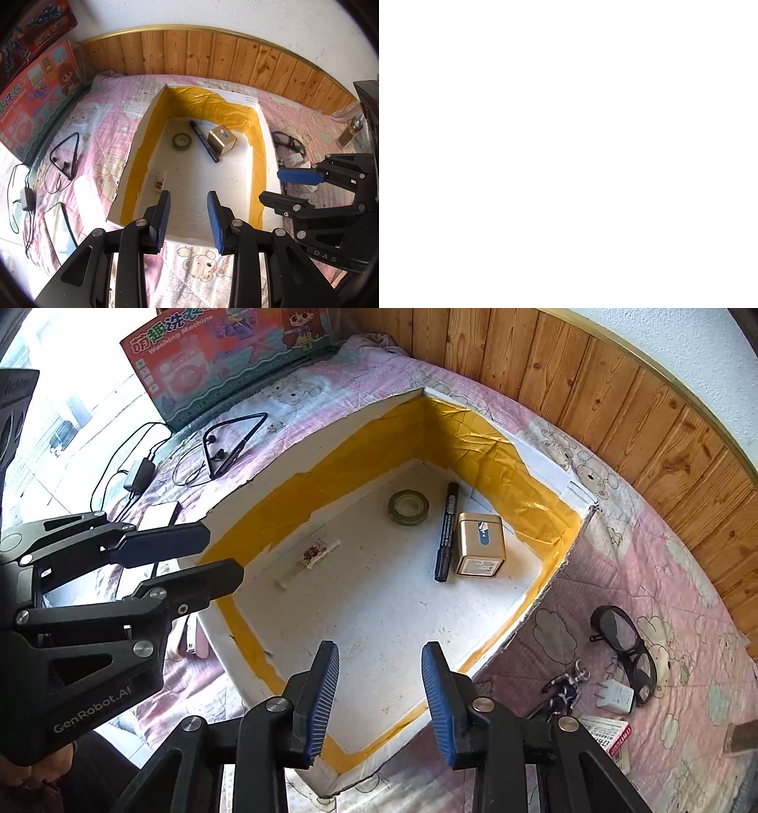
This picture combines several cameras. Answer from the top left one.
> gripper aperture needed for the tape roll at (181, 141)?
Roughly 4.8 cm.
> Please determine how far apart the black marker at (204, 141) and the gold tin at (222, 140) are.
That's roughly 5.1 cm.
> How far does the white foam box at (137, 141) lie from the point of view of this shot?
That's 23.0 cm.
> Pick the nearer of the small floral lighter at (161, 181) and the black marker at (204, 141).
The small floral lighter, it seems.
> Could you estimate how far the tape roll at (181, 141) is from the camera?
Its depth is about 35.4 cm.
